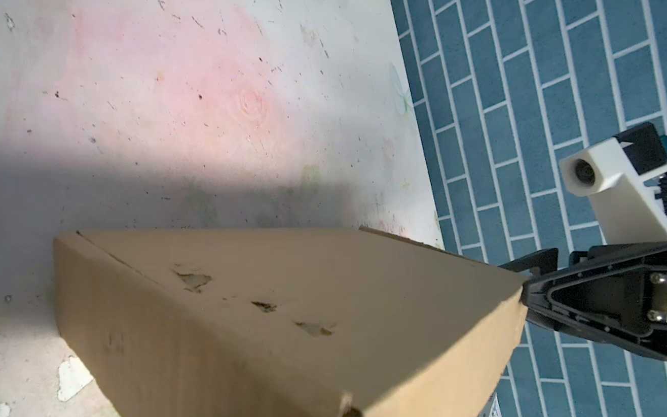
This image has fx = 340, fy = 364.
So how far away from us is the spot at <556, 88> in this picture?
654 mm.
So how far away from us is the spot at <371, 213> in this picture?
465 mm.
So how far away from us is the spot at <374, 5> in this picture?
630 mm.
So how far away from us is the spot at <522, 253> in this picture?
685 mm.
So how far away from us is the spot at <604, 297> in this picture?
256 mm.
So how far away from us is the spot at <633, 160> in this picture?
292 mm.
